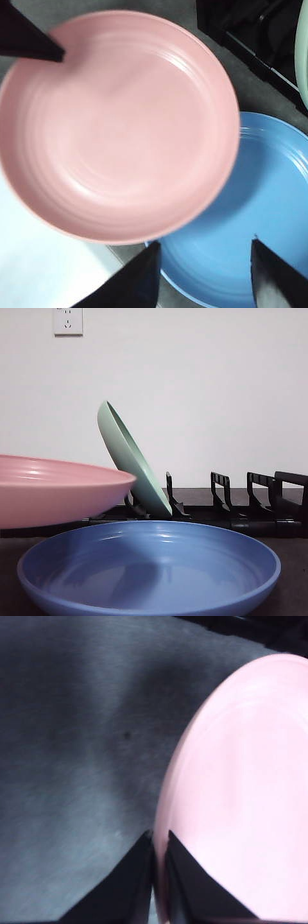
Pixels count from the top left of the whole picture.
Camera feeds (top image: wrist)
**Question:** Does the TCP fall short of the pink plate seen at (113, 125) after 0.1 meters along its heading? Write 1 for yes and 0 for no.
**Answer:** 1

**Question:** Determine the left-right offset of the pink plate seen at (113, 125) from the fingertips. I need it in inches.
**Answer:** left 3.0 inches

